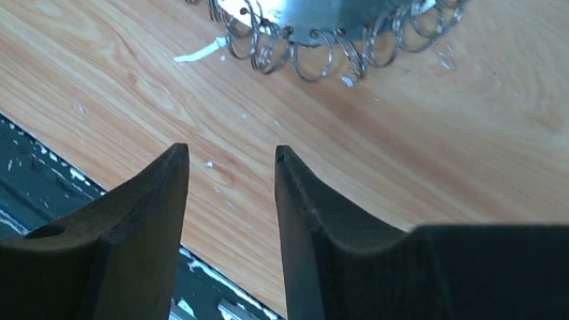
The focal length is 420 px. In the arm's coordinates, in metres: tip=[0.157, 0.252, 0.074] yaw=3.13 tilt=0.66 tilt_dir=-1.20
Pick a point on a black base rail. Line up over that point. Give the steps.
Black base rail: at (6, 169)
Spot straight below the gripper: (270, 108)
Error right in the picture ≈ -0.175 m
Error up in the picture ≈ -0.057 m
Picture right, in the arm's axes = (cos(yaw), sin(yaw)) = (cos(3.13), sin(3.13)) = (-1.000, 0.012)
Picture up, in the arm's axes = (-sin(yaw), cos(yaw)) = (-0.012, -1.000)
Move = error right × picture right + error up × picture up = -0.175 × (-1.000, 0.012) + (-0.057) × (-0.012, -1.000) = (0.176, 0.055) m
New position = tip + move = (0.157, 0.252) + (0.176, 0.055) = (0.333, 0.307) m
Distance to move = √(0.176² + 0.055²) = 0.184 m
Already lined up (within 0.02 m)? 0.184 ≥ 0.02, so no
